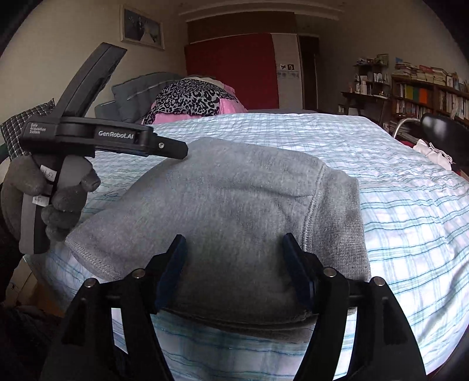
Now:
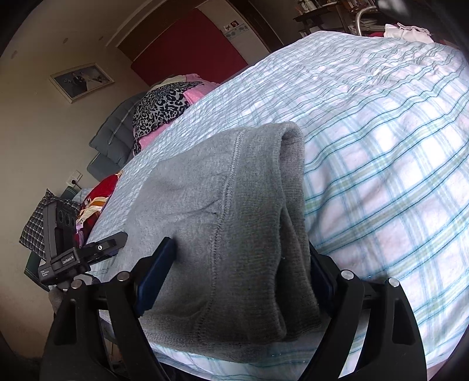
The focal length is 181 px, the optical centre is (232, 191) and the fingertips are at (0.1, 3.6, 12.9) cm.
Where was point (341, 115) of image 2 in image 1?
[376, 189]
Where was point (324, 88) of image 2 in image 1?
[360, 165]
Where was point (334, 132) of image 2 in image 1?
[370, 197]
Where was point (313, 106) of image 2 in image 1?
[351, 174]
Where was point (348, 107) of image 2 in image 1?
[381, 186]
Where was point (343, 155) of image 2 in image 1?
[375, 212]
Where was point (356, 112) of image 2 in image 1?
[386, 191]
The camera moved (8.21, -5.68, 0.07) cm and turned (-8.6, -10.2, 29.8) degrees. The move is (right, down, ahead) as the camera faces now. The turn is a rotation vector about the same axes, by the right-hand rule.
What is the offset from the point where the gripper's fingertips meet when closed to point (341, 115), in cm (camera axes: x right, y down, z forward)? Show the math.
In image 1: (376, 189)
Lens distortion: too large to triangulate
Depth ≈ 14.1 cm
Right of the camera ≈ 10.7 cm
Down from the camera ≈ -7.5 cm
From the fingertips = (right, down, depth) - fingertips = (10.7, -7.5, 14.1) - (0.1, 3.6, 12.9) = (10.6, -11.1, 1.2) cm
Between the fingers? no
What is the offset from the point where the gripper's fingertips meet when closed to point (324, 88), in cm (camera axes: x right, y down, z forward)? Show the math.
In image 1: (360, 165)
Lens distortion: too large to triangulate
Depth ≈ 22.0 cm
Right of the camera ≈ 14.2 cm
Down from the camera ≈ -16.0 cm
From the fingertips = (right, down, depth) - fingertips = (14.2, -16.0, 22.0) - (0.1, 3.6, 12.9) = (14.1, -19.6, 9.1) cm
Between the fingers? no
